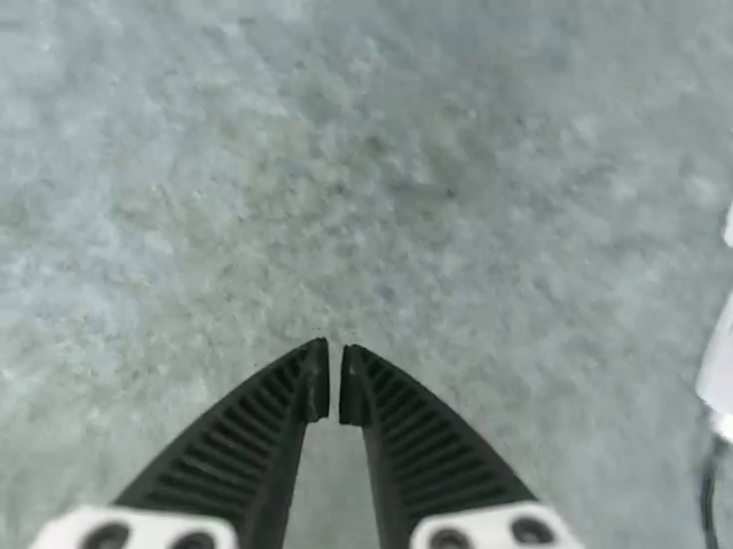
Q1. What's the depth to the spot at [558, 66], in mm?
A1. Somewhere near 170 mm.

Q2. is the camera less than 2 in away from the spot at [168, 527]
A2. Nope.

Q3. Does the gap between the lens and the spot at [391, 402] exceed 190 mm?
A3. Nope.

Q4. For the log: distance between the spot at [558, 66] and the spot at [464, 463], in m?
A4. Roughly 0.137 m.

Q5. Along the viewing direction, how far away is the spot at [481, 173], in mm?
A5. Roughly 175 mm from the viewpoint.

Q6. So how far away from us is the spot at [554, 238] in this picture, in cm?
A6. Close to 17.7 cm.

